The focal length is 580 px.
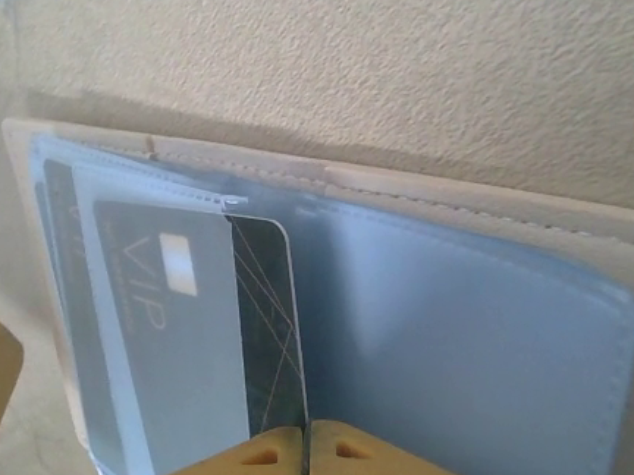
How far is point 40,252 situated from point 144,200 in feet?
0.256

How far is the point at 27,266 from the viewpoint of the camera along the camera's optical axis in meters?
0.184

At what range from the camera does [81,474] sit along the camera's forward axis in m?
0.209

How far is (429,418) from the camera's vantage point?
0.090 m

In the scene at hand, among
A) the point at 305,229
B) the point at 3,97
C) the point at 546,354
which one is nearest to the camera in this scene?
the point at 546,354

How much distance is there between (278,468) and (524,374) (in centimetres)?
3.5

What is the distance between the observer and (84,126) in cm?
13.6

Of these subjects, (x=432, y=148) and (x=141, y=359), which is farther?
(x=141, y=359)

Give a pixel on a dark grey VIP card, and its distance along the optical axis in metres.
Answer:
(170, 336), 0.121 metres

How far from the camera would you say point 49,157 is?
0.141 metres

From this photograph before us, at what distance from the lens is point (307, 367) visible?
0.343 feet

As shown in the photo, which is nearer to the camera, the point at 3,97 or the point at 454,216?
the point at 454,216

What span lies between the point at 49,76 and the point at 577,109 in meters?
0.124

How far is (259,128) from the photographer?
99 millimetres

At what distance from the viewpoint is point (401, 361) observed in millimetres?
90

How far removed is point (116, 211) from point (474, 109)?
81mm

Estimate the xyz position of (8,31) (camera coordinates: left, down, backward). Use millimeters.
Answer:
(80, -54, -148)

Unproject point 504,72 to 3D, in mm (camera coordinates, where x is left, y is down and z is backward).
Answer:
(-23, -20, -70)
